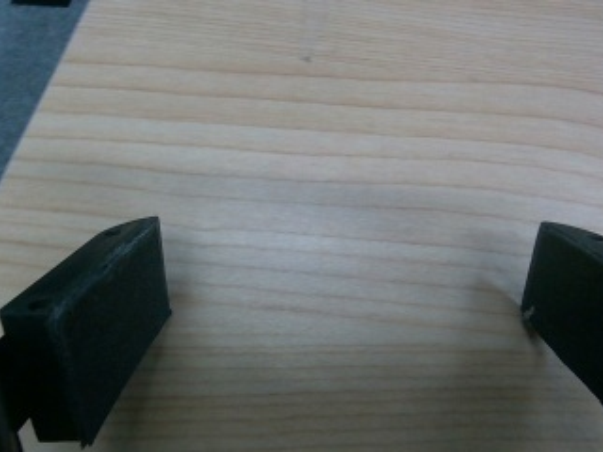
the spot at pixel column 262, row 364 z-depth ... 94 millimetres.
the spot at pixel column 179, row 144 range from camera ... 121 millimetres.
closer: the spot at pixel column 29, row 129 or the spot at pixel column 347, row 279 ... The spot at pixel column 347, row 279.
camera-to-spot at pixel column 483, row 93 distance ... 128 millimetres.
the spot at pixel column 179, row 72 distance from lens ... 133 millimetres.
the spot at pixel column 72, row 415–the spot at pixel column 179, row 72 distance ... 107 millimetres.
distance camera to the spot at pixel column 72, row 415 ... 61 millimetres.
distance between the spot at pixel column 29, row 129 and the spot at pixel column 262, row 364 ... 100 millimetres.
